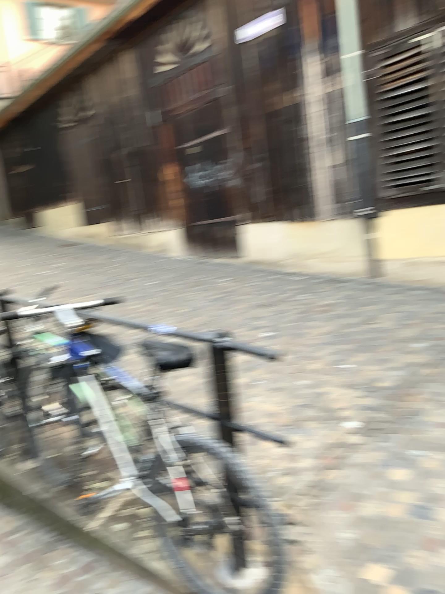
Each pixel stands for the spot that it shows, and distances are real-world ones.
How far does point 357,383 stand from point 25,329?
2.24 metres

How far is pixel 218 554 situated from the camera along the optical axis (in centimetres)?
192

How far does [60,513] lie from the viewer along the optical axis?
95.4 inches

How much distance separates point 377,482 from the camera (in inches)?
96.0

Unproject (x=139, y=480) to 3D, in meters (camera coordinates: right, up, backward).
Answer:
(-0.34, -0.75, -2.01)

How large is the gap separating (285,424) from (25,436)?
1.53m

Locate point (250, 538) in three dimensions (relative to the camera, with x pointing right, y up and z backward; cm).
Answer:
(11, -95, -195)

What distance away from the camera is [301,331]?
15.6 ft

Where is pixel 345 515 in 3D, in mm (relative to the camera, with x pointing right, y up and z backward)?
(551, -992, -2238)

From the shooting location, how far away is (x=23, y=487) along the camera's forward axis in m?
2.70

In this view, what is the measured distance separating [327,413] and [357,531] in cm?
107

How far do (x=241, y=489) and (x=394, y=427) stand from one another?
1.38 meters

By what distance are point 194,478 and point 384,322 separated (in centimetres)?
325

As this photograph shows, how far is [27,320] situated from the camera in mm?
2711

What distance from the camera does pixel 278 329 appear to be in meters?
4.89

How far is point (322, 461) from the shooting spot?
266 cm

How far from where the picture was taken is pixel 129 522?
217 centimetres
